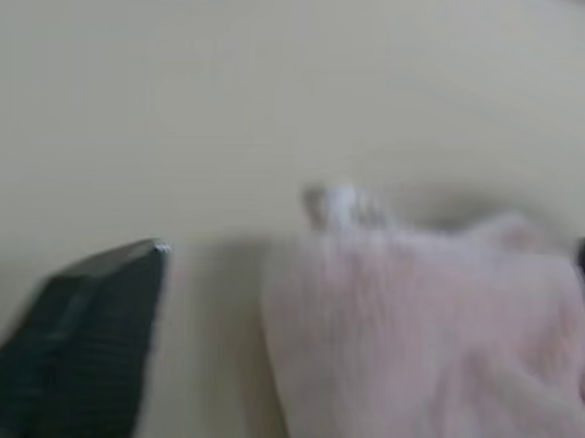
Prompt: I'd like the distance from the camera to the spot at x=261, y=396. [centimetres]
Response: 15.1 cm

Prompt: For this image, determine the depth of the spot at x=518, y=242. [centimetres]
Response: 22.7 cm

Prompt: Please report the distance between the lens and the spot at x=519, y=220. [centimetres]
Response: 24.1 cm

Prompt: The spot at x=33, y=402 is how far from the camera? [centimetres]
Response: 6.0 cm

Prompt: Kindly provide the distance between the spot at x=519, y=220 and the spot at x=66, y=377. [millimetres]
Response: 212 mm

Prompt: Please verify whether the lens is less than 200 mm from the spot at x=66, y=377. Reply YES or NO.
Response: YES

